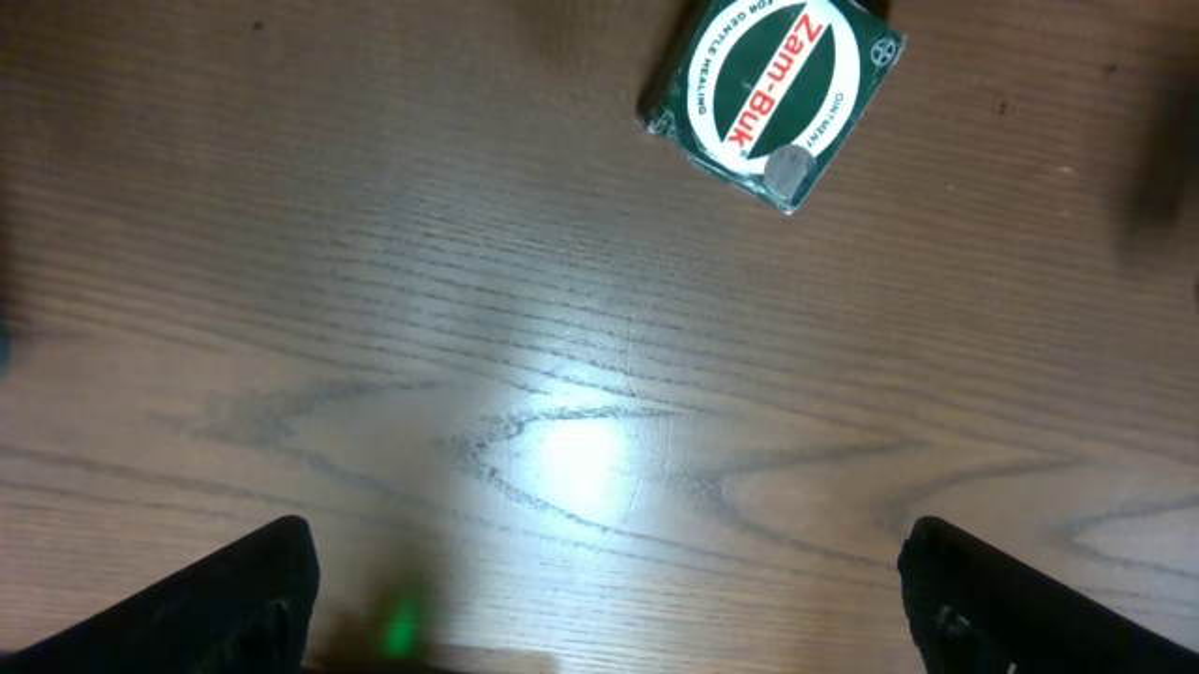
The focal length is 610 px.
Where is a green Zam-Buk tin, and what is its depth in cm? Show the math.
Location: (759, 100)
Opposite edges: (694, 30), (849, 131)
Size in the image = √((849 - 694)² + (131 - 30)²) = 185 px
Real size ≈ 6.0 cm
Distance = focal length · real size / size in the image = 610 · 6.0 / 185 = 19.8 cm
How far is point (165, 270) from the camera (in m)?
0.24
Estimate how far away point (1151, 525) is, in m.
0.31
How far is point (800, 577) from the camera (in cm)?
31.9
